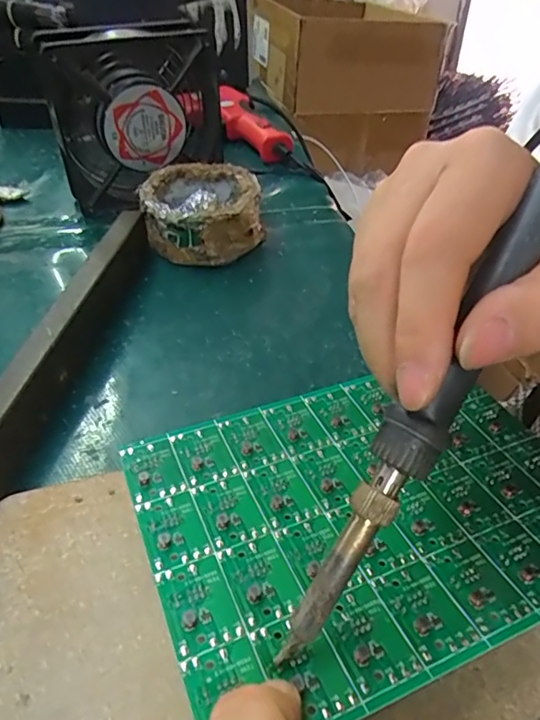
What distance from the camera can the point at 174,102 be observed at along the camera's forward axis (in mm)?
390

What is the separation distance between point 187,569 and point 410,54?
1.023 meters

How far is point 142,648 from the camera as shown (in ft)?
0.586

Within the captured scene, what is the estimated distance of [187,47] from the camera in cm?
37.7

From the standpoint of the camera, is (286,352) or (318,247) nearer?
(286,352)

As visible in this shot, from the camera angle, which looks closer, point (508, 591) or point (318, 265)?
point (508, 591)

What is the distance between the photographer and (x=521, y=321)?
0.134 m

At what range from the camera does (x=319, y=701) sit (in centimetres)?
14.4

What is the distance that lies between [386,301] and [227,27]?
1.922ft

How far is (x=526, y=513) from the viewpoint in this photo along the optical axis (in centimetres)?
19.6

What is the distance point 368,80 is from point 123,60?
25.86 inches

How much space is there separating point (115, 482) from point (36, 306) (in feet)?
0.523

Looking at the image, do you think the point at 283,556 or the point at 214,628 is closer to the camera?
the point at 214,628

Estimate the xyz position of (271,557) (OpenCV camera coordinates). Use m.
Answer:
(0.000, 0.067, 0.181)

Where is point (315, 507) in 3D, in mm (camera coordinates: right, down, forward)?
(17, 55, 198)

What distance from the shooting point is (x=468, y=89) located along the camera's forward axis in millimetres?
1184

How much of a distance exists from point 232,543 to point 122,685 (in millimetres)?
55

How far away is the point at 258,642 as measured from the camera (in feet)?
0.516

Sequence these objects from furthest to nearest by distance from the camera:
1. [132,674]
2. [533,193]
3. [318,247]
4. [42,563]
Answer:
[318,247] → [42,563] → [132,674] → [533,193]

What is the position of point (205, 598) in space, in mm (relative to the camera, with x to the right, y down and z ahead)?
(-20, 75, 169)

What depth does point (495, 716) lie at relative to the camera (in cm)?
16.3

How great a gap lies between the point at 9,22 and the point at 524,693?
0.961 m

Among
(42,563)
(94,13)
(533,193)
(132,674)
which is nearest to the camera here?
(533,193)
